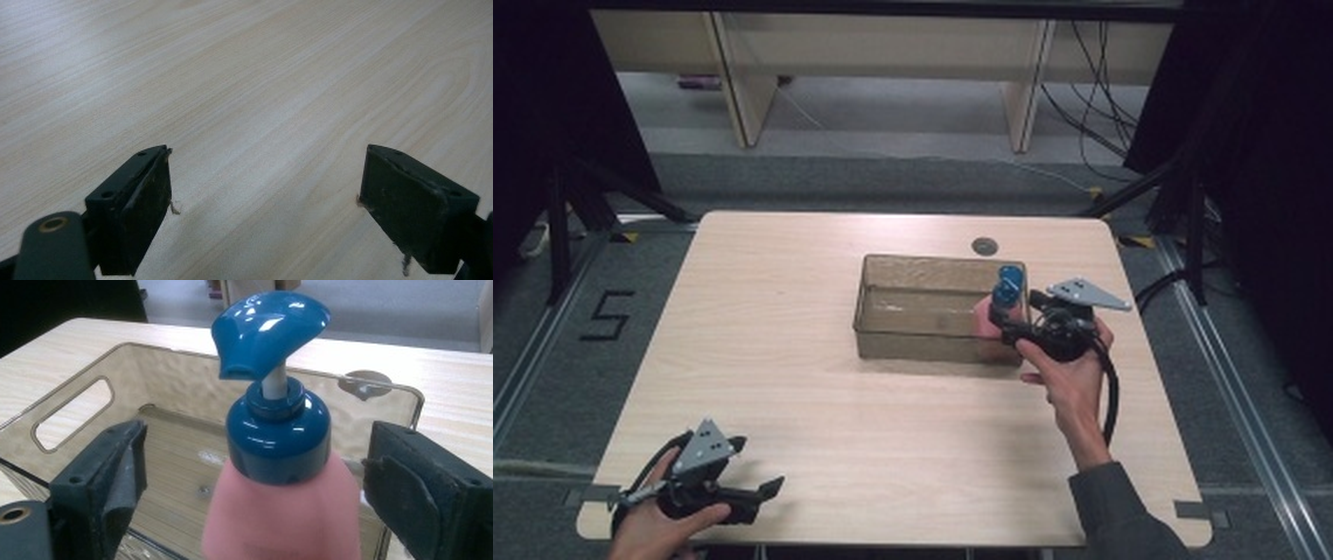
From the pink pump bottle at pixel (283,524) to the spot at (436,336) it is 1746 mm.
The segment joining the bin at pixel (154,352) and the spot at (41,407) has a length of 106 mm.
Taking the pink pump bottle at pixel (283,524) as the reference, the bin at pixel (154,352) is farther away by 178 mm.
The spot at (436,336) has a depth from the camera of 1575 mm.
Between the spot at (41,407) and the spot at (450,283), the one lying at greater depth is the spot at (450,283).
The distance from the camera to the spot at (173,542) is 231 mm.
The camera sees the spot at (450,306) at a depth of 1777 mm.
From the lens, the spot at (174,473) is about 279 mm away.
